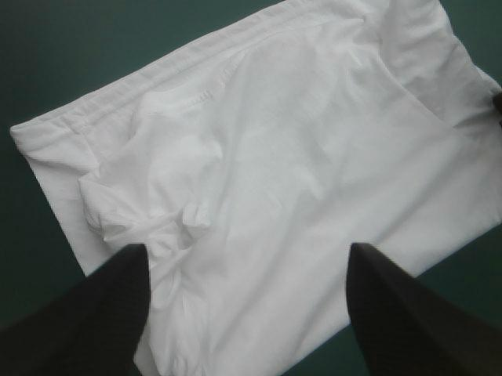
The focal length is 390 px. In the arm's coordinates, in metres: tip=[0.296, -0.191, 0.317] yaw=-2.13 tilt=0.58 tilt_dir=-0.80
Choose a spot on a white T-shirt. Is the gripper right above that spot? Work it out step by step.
White T-shirt: pixel (298, 141)
Where the gripper would land: (211, 256)
Gap right in the picture ≈ 0.087 m
Gap up in the picture ≈ 0.110 m
Picture right, in the arm's axes = (cos(yaw), sin(yaw)) = (cos(-2.13), sin(-2.13)) = (-0.531, -0.848)
Picture up, in the arm's axes = (-sin(yaw), cos(yaw)) = (0.848, -0.531)
Move = gap right × picture right + gap up × picture up = 0.087 × (-0.531, -0.848) + 0.110 × (0.848, -0.531) = (0.047, -0.132) m
New position = tip + move = (0.296, -0.191) + (0.047, -0.132) = (0.343, -0.323) m
Distance to move = √(0.047² + (-0.132)²) = 0.140 m
Lined up (within 0.02 m)? 0.140 ≥ 0.02, so no
